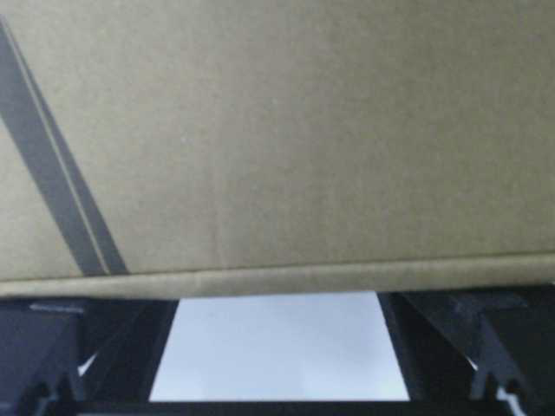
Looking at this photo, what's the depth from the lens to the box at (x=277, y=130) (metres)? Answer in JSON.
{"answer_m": 0.072}
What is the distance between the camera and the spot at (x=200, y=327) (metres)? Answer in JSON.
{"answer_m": 0.260}
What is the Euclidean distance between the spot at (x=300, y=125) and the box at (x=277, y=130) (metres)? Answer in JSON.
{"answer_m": 0.003}
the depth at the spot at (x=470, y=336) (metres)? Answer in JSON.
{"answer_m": 0.080}
